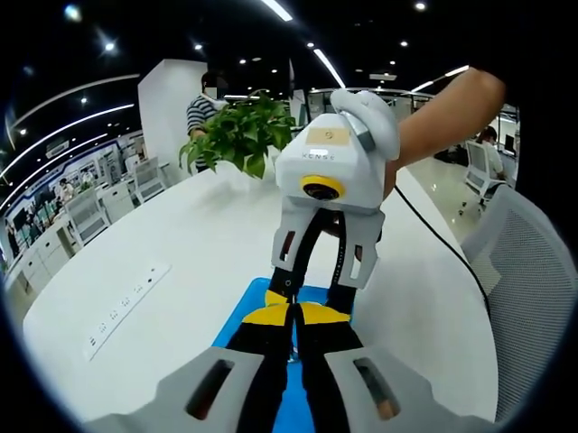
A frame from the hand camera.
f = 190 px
Looking at the spot at pixel (220, 188) and the spot at pixel (318, 190), what sits nearer the lens is the spot at pixel (318, 190).
The distance separating the spot at pixel (154, 323) and the spot at pixel (200, 208) is roughly 42.2 centimeters.
Along the camera's viewing axis, the spot at pixel (154, 323) is 20.5 centimeters out.
The distance separating the spot at pixel (237, 148) and the spot at pixel (358, 335) is roughly 53.2 centimeters.
Measured point to point, the spot at pixel (318, 190) and the spot at pixel (220, 188) are 70.4 centimeters apart.
As for the spot at pixel (237, 148) and the spot at pixel (195, 236), the farther away is the spot at pixel (237, 148).
The distance from the camera to the spot at pixel (358, 335) is 18.8 centimeters.
